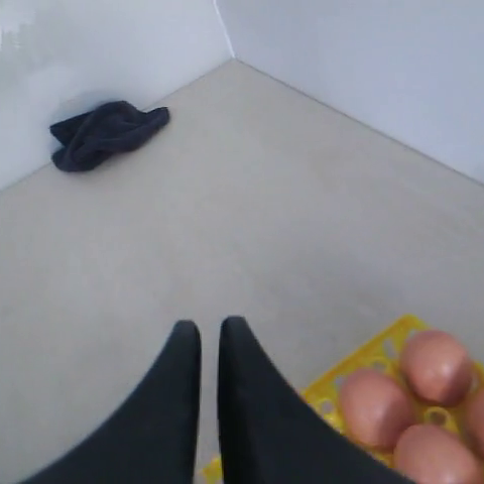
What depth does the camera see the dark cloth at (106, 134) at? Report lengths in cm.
80.1 centimetres
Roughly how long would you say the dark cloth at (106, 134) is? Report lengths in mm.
214 millimetres
